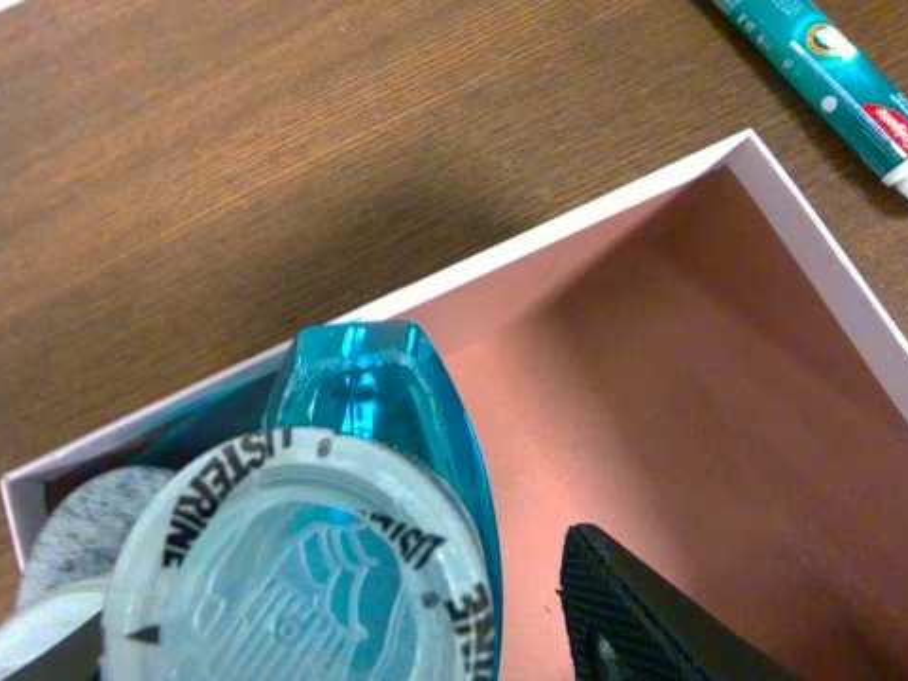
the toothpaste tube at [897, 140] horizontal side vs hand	Right.
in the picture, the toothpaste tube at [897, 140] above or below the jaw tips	Above.
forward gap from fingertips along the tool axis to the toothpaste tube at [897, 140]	6.3 inches.
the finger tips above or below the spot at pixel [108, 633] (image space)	Above.
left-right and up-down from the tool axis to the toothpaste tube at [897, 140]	7.0 inches right and 1.6 inches up.
